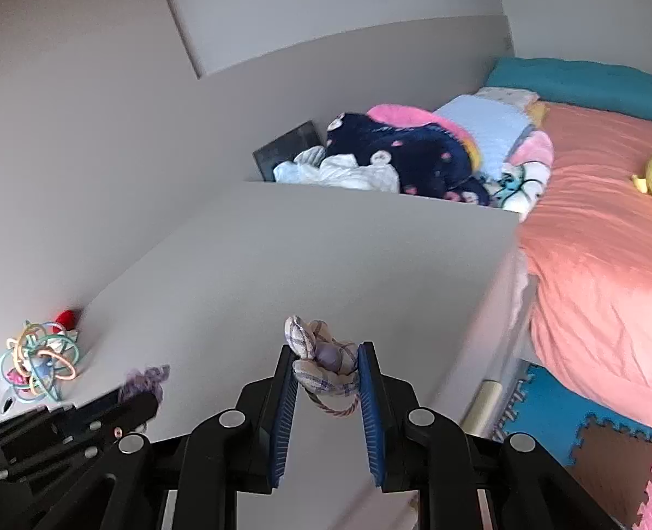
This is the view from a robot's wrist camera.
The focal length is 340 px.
(1) Which one is more in the foreground, the spot at 514,249 or the spot at 556,435?
Solution: The spot at 514,249
(2) Note to self: check how much farther the spot at 480,24 is from the camera than the spot at 332,368.
Solution: Approximately 46.5 in
(3) How far away does the spot at 115,360 sit from the point where this was shot?
Solution: Approximately 12.3 in
